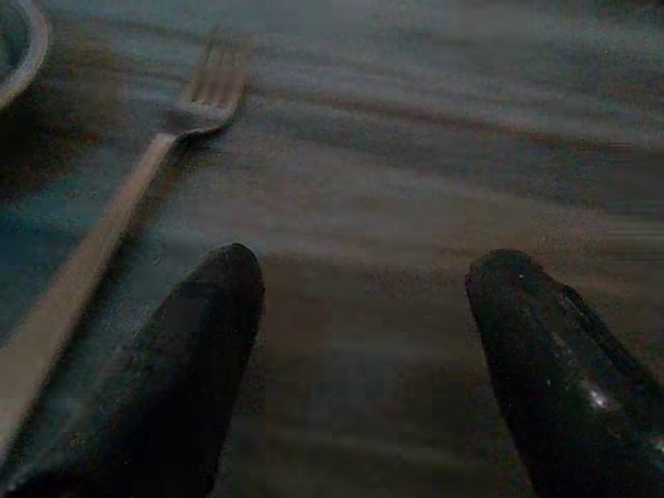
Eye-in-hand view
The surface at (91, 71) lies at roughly 181 millimeters from the camera.
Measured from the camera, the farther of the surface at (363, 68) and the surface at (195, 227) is the surface at (363, 68).
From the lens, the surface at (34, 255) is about 119 millimeters away.
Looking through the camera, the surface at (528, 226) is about 150 millimeters away.
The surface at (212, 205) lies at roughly 141 millimeters from the camera.
